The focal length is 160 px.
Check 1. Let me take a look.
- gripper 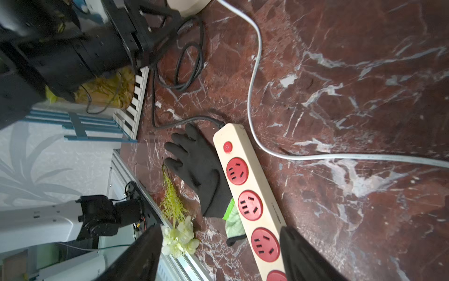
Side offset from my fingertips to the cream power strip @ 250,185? right 4 cm
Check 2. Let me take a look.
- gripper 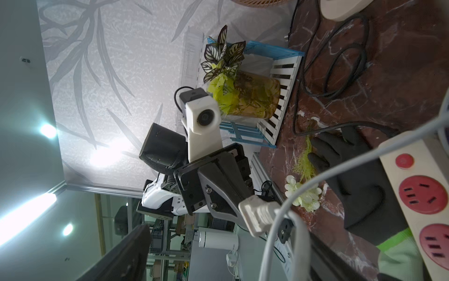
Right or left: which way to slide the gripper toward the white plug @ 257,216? right
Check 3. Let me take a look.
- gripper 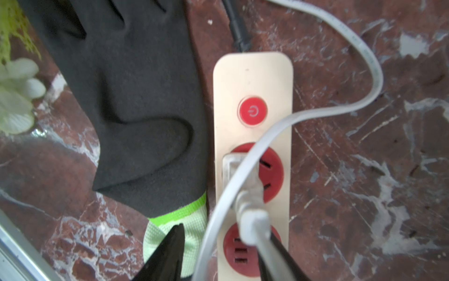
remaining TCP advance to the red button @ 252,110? 3 cm
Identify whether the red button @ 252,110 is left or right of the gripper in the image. right
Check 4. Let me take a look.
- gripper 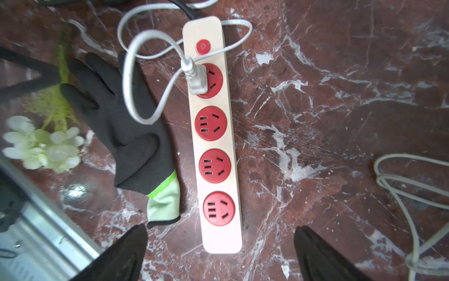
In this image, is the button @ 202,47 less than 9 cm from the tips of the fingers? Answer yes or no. no
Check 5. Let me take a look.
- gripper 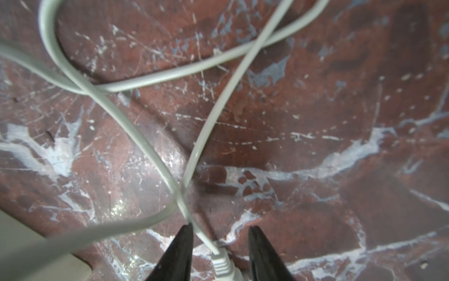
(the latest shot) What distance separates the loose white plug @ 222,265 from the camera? 12 cm
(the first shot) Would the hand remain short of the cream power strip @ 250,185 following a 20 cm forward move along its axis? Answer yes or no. no
